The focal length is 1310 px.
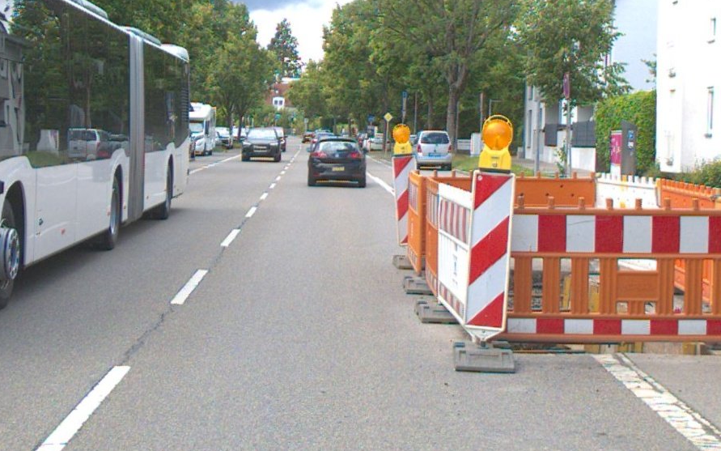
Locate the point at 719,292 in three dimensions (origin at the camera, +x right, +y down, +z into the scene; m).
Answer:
(3.10, 0.55, 11.49)

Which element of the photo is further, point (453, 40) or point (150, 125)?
point (453, 40)

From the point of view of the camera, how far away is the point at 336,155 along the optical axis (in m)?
37.7

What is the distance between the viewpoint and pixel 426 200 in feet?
44.6

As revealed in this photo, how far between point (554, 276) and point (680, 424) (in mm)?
8340

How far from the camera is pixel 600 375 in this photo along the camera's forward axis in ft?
29.0

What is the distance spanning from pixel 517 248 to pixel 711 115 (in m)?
32.0

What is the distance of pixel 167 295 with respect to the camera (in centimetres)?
1273

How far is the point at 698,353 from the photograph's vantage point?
9.90 metres

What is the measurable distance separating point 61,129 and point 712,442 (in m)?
9.30

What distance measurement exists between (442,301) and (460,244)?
1.14m

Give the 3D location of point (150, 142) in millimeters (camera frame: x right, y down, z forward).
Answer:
(-3218, -1204, 19903)

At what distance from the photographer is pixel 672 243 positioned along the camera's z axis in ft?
30.6

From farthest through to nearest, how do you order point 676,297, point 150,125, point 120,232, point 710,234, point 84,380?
point 150,125, point 120,232, point 676,297, point 710,234, point 84,380

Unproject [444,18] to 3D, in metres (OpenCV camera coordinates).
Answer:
(4.45, -10.40, 68.60)

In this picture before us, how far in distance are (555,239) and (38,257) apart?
5254mm

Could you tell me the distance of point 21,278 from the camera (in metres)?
11.8

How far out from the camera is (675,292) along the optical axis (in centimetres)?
1350

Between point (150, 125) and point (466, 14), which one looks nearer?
point (150, 125)

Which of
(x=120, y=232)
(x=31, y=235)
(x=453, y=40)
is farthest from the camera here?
(x=453, y=40)

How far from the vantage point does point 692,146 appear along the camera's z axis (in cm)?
4078

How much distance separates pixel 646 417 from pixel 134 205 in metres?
11.7

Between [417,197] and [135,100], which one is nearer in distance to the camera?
[417,197]
